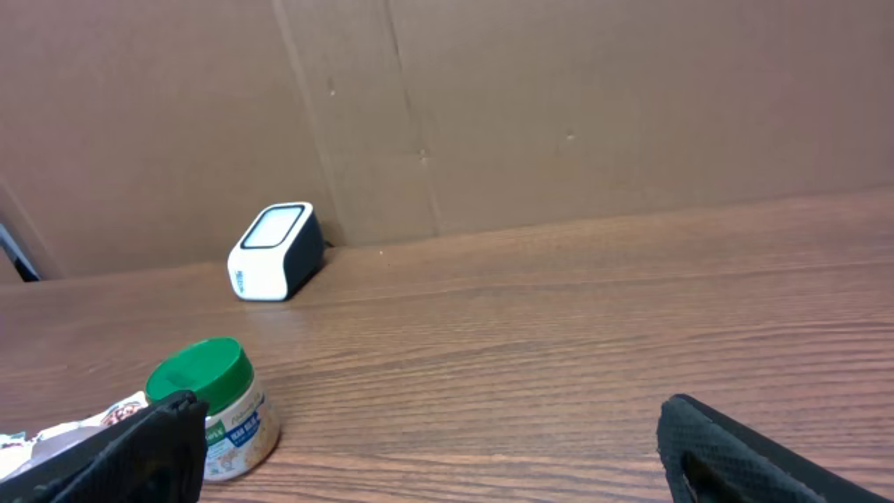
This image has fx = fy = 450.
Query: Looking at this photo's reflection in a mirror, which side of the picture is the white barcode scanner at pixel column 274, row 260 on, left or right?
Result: Right.
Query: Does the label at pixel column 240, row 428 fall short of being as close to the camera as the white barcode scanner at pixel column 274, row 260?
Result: No.
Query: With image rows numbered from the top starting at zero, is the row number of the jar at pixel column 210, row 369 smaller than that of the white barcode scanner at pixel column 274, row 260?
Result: No.
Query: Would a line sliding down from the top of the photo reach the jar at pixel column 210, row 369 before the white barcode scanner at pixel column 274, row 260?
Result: No.
